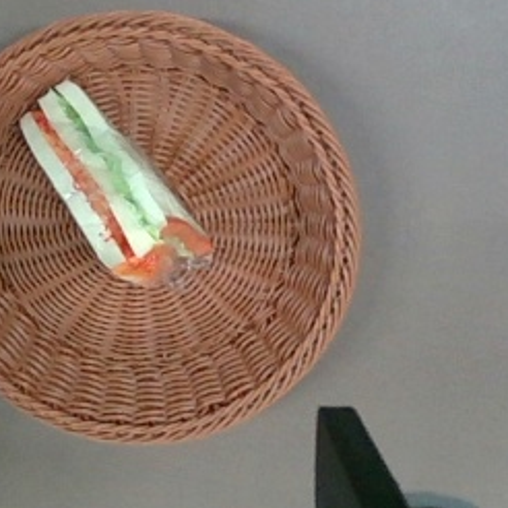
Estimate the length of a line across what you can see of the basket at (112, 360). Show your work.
Real size ≈ 29.0 cm
Opposite edges: (136, 13), (136, 440)
Apparent size = 440 - 13 = 427 px
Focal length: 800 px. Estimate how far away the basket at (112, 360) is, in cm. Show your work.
Depth = focal length · real size / apparent size = 800 · 29.0 / 427 = 54.3 cm
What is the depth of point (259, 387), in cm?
54.5
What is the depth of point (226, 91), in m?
0.54
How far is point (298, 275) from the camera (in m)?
0.56
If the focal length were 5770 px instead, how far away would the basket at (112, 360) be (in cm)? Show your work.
Depth = focal length · real size / apparent size = 5770 · 29.0 / 427 = 391.9 cm
